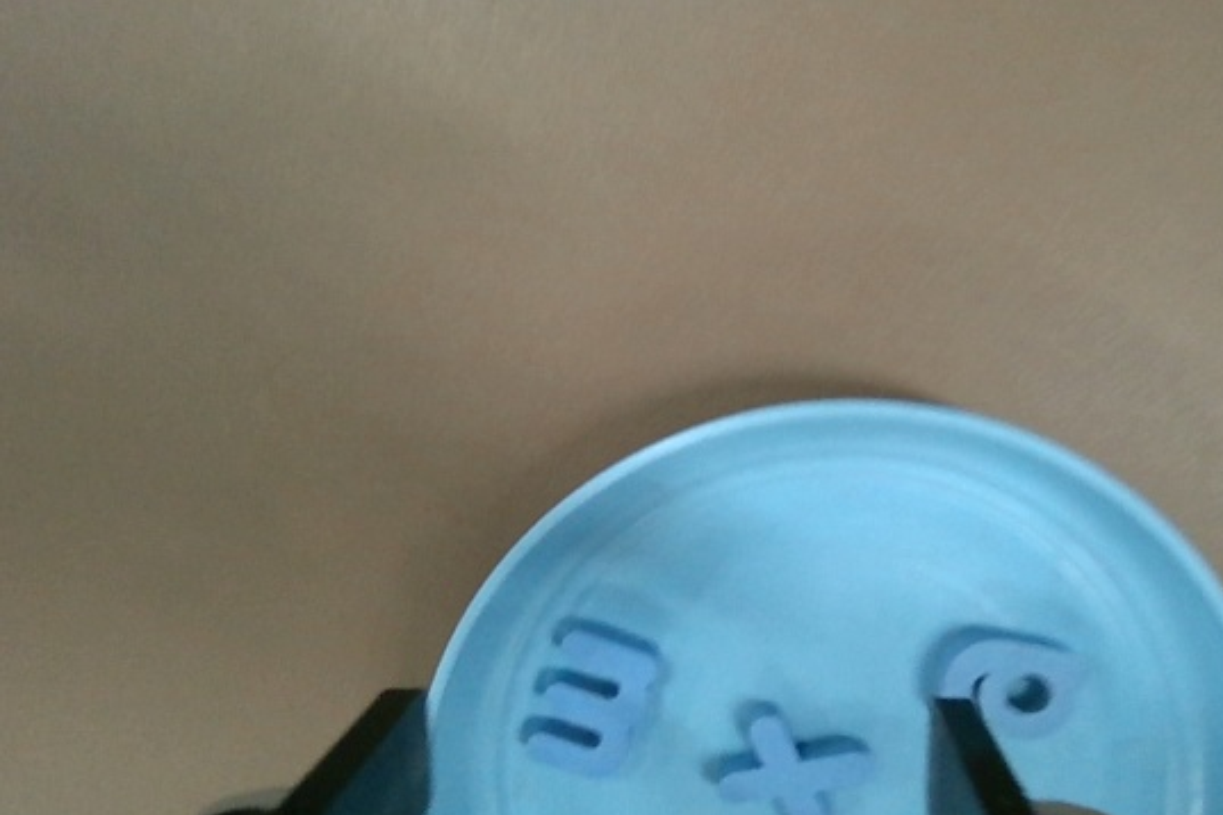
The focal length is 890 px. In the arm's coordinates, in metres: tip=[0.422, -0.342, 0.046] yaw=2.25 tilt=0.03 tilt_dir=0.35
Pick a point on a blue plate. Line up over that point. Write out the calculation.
Blue plate: at (679, 693)
Going straight down, the gripper lands at: (695, 640)
Offset right in the image: about -0.005 m
Offset up in the image: about -0.014 m
Image right, in the arm's axes = (cos(yaw), sin(yaw)) = (cos(2.25), sin(2.25)) = (-0.628, 0.778)
Image up, in the arm's axes = (-sin(yaw), cos(yaw)) = (-0.778, -0.628)
Move = offset right * image right + offset up * image up = -0.005 * (-0.628, 0.778) + (-0.014) * (-0.778, -0.628) = (0.014, 0.005) m
Target = tip + move = (0.422, -0.342) + (0.014, 0.005) = (0.436, -0.337) m
Length of the move = sqrt(0.014^2 + 0.005^2) = 0.015 m
Lined up before the move (within 0.02 m)? 0.015 < 0.02, so yes
